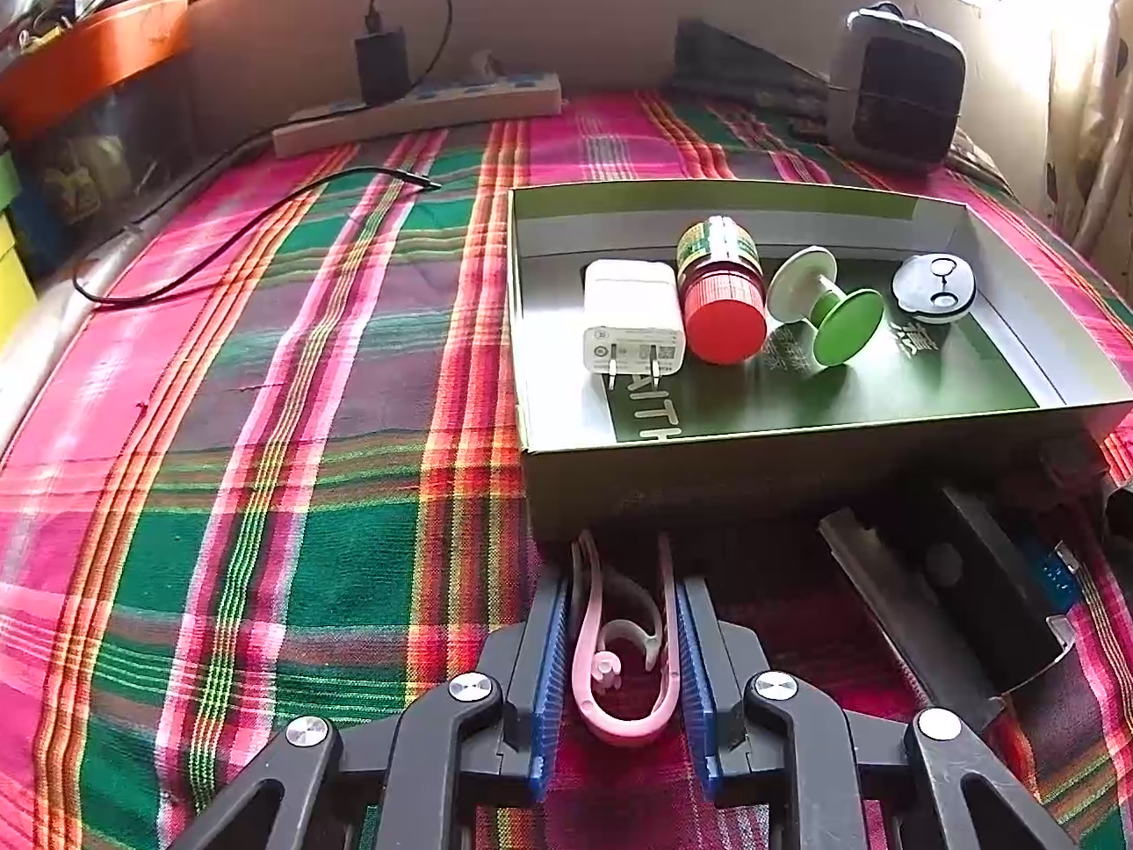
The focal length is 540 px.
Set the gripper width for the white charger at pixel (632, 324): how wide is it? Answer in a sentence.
It's about 3.1 cm across.
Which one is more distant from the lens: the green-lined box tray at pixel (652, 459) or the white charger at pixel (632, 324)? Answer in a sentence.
The white charger is further.
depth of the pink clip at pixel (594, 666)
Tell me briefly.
Close to 10.8 cm.
